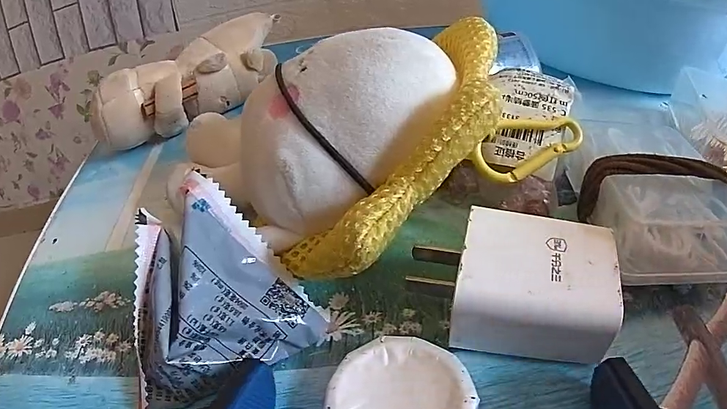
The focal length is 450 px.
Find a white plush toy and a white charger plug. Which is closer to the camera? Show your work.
White plush toy: at (149, 99), depth: about 18.9 cm
White charger plug: at (536, 291), depth: about 11.1 cm
Depths: 11.1 < 18.9
Closer: white charger plug
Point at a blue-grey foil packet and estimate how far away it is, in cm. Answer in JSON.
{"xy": [218, 301], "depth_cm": 11.1}
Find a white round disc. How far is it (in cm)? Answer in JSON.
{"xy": [401, 400], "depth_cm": 10.8}
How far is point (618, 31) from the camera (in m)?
0.21
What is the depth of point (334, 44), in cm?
13.1
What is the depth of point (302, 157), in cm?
12.0
